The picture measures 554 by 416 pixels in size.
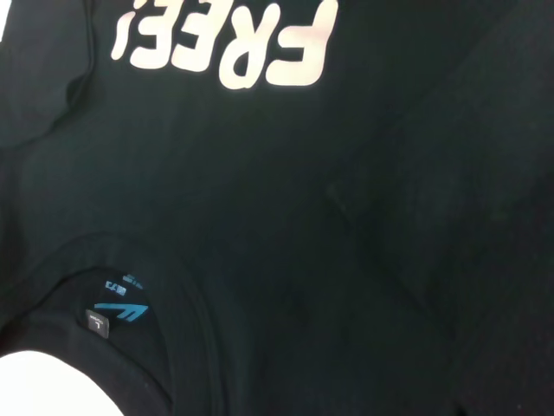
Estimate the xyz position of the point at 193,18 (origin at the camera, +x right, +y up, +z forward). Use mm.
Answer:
(-54, 118, 325)

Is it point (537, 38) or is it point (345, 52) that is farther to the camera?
point (345, 52)

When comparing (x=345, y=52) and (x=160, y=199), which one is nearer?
(x=345, y=52)

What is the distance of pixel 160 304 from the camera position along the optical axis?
281mm

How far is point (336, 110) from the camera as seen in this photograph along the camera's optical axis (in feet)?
0.830

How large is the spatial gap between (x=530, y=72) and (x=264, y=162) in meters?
0.126

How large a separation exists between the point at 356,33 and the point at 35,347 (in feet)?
0.865

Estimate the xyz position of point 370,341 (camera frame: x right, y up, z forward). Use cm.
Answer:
(3.7, -5.4, 21.6)

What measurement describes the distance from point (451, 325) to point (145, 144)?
20.8cm

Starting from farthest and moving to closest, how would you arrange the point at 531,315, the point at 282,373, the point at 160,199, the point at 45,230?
the point at 45,230 > the point at 160,199 > the point at 282,373 > the point at 531,315

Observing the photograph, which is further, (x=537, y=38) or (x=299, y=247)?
(x=299, y=247)

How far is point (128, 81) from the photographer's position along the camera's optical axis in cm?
34.5

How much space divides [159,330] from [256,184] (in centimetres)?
9.2

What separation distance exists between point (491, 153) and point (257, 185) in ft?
0.367

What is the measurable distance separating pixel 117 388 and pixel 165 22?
0.223 metres

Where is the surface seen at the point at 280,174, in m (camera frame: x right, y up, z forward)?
(-0.001, 0.018, 0.261)

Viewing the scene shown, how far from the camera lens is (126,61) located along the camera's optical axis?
1.153 feet

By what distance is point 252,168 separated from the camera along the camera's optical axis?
27.2 cm

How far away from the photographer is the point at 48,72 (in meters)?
0.400

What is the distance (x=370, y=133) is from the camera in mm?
240

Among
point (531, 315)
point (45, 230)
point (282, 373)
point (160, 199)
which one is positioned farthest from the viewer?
point (45, 230)

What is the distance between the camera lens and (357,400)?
21.3 centimetres

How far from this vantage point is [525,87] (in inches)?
8.19
